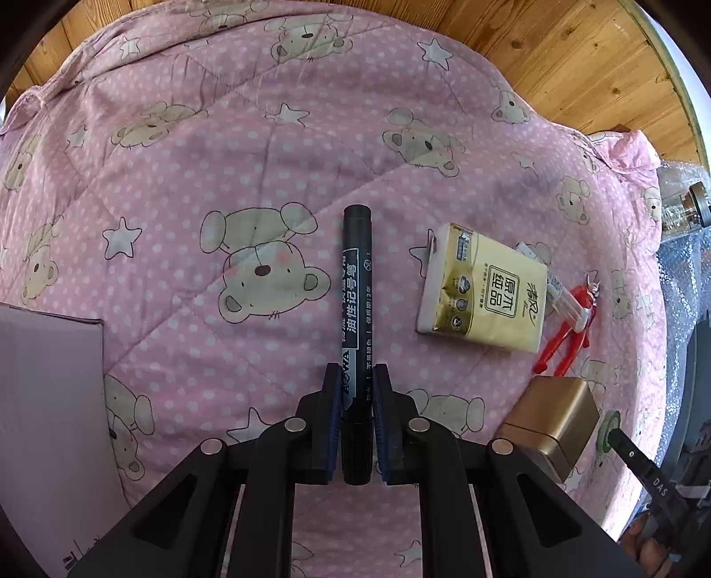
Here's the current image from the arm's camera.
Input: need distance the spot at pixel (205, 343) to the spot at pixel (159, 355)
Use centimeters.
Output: 2.7
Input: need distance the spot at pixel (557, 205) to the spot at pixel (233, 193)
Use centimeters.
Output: 25.2
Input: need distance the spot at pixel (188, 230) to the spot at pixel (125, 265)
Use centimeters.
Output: 4.3
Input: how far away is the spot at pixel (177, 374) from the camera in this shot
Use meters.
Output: 0.106
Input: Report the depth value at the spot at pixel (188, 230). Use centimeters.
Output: 11.6
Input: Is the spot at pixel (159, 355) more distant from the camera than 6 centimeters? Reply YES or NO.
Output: YES
